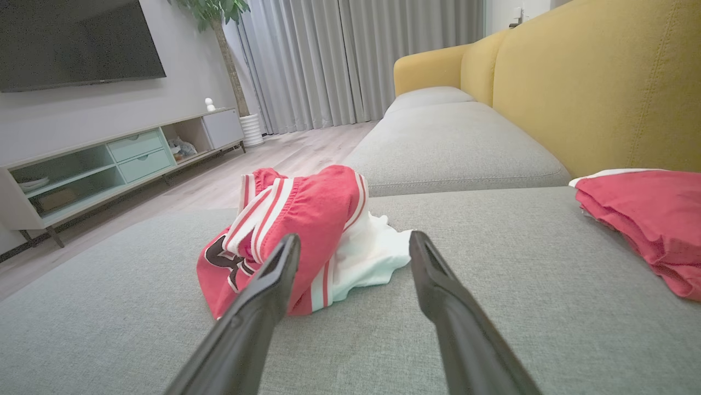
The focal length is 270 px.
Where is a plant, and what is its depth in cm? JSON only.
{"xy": [230, 12], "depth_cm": 273.0}
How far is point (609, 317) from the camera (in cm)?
18.7
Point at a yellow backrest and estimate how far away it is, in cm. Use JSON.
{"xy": [597, 69], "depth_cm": 51.4}
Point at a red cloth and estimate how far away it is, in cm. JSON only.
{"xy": [646, 202], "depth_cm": 24.1}
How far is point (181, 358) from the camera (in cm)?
22.3
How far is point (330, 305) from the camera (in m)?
0.241
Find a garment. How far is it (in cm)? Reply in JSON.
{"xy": [312, 206], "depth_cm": 21.7}
